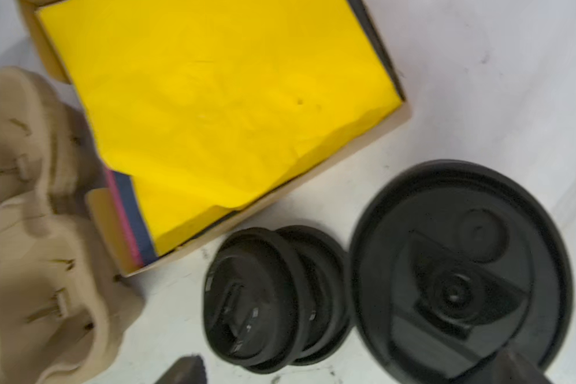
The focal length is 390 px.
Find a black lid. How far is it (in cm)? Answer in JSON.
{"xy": [459, 259], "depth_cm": 14.3}
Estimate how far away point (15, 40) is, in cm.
34.8
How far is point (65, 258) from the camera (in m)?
0.288
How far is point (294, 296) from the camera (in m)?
0.244
